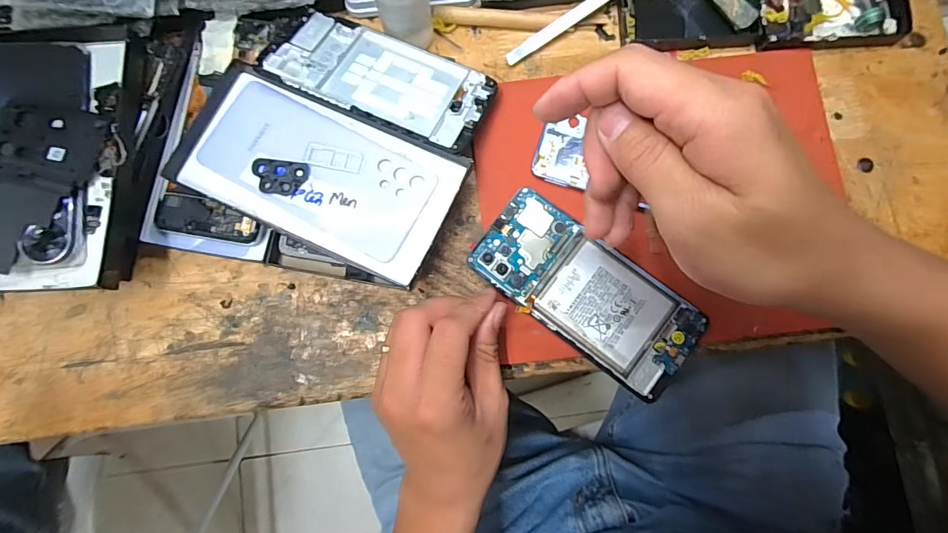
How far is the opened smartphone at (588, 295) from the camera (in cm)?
30.2
